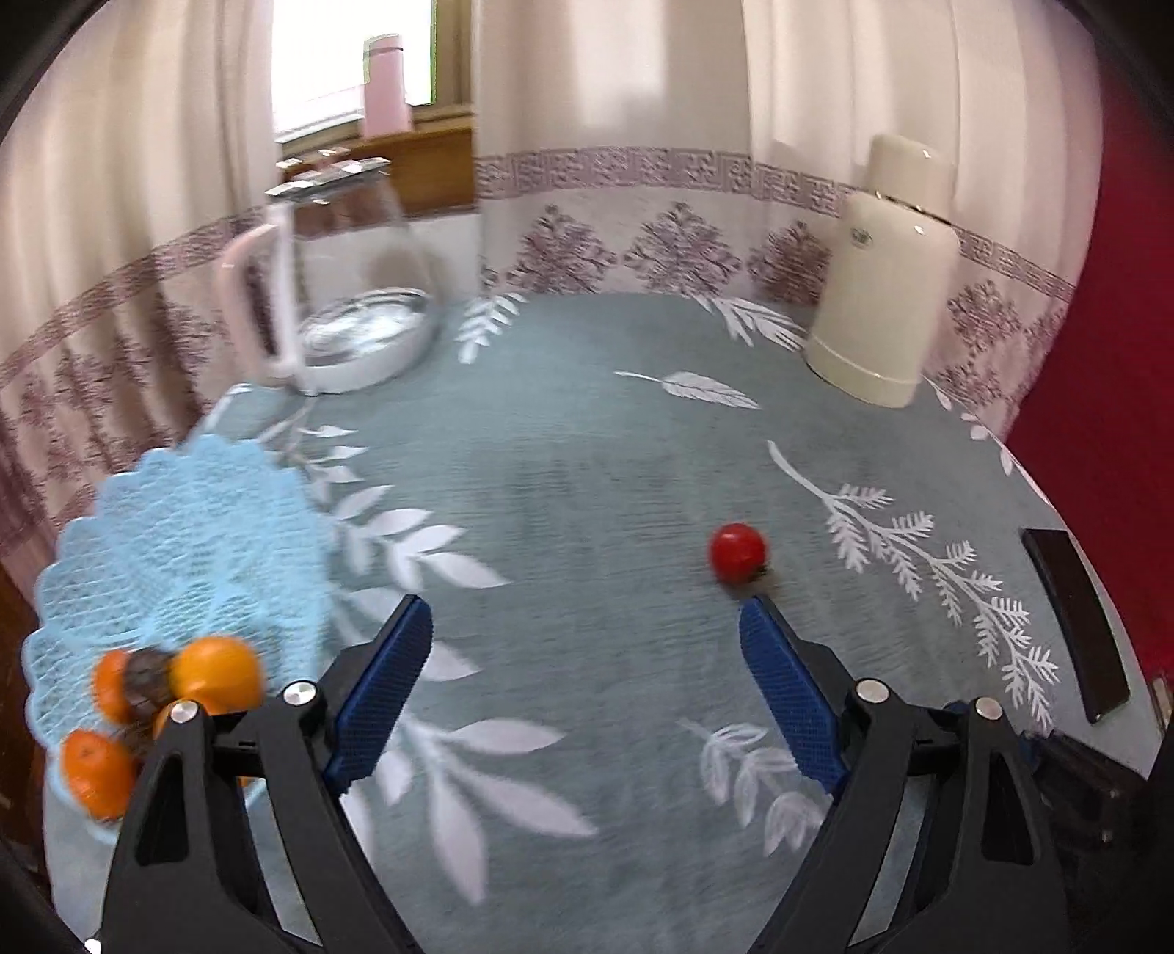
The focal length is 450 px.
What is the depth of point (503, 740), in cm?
15.5
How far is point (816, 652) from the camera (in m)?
0.083
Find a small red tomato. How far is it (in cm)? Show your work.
Location: (735, 548)
Edges: (738, 523), (738, 584)
Span in the image = 584 - 523 = 61 px
Physical span ≈ 2.9 cm
Depth = focal length * physical span / span in the image = 450 * 2.9 / 61 = 21.4 cm
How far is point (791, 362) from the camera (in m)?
0.390
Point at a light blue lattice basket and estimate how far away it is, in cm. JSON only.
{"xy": [202, 541], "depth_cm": 19.5}
